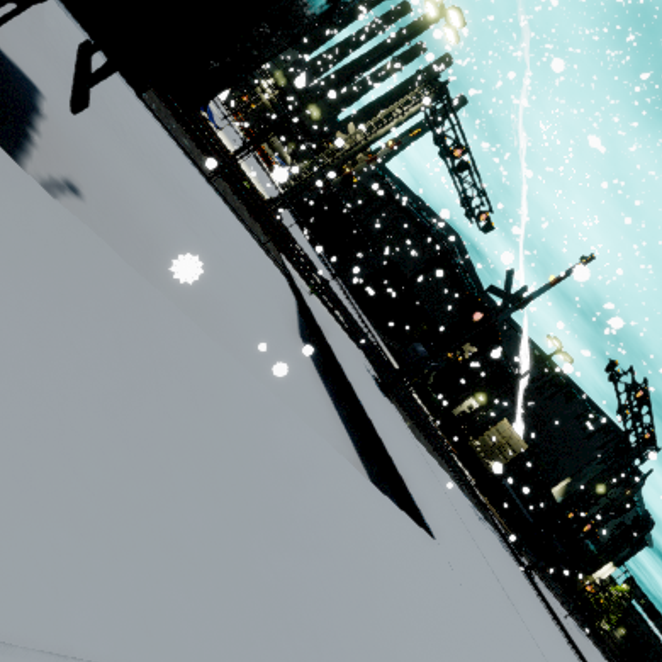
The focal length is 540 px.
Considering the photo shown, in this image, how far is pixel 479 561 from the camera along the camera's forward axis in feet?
37.5

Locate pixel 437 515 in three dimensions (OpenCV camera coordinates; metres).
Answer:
(1.89, 3.14, 9.94)

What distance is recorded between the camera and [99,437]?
2.29 meters

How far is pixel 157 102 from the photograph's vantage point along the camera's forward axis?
33.5ft

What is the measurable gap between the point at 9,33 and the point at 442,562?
841 cm

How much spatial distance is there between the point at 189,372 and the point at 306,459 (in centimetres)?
157

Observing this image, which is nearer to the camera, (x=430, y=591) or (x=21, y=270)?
(x=21, y=270)

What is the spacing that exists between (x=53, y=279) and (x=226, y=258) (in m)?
6.69

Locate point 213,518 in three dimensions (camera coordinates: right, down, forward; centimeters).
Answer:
(-53, 84, 272)

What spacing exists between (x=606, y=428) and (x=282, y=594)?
220ft

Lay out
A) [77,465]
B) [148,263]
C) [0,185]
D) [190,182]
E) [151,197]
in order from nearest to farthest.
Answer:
[77,465]
[0,185]
[148,263]
[151,197]
[190,182]

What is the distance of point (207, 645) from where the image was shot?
2158 millimetres

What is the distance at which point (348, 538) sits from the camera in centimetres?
442

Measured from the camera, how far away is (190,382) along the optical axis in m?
3.45

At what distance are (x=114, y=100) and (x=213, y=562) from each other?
7780mm

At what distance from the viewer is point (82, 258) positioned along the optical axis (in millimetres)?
3113

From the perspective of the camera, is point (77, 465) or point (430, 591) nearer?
point (77, 465)

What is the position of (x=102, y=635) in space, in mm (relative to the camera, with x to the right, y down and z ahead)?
(-641, 848, 1754)

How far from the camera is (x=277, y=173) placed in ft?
17.5

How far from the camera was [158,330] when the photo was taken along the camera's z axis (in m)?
3.50

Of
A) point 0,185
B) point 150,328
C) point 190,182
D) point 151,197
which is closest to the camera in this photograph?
point 0,185

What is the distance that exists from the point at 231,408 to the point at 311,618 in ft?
4.50

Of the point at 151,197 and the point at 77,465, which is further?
the point at 151,197
